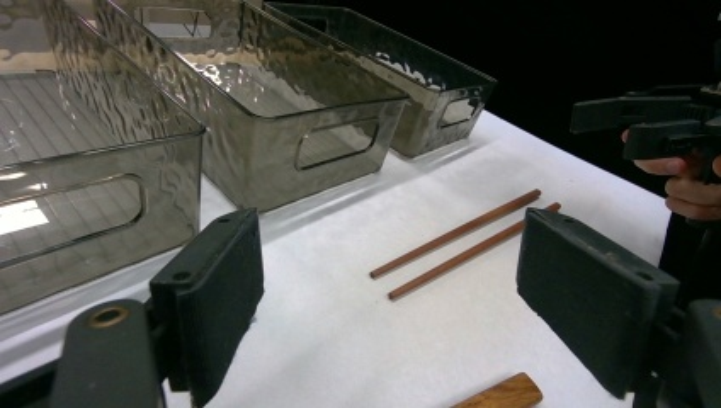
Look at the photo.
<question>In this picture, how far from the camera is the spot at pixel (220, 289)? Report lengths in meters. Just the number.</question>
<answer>0.073</answer>
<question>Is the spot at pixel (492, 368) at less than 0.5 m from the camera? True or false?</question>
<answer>true</answer>
